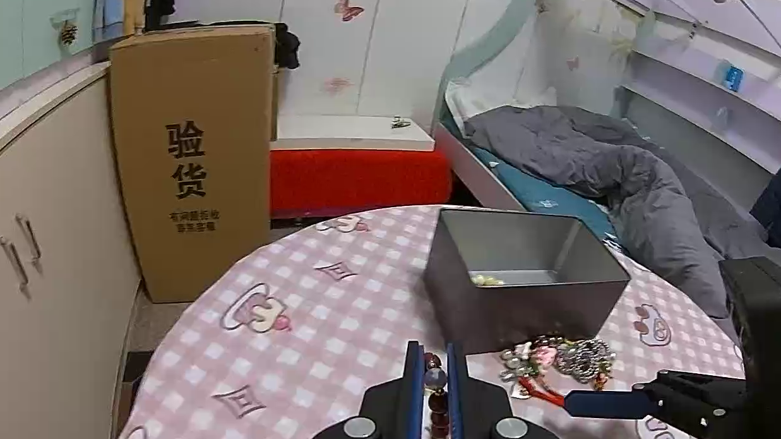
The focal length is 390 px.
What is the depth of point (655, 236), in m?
0.91
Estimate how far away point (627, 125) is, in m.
1.74
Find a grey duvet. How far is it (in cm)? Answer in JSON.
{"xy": [672, 220], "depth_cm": 90.3}
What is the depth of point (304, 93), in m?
1.52
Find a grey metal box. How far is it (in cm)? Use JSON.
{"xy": [543, 297], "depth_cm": 26.2}
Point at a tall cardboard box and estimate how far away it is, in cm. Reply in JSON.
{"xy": [188, 95], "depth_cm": 75.3}
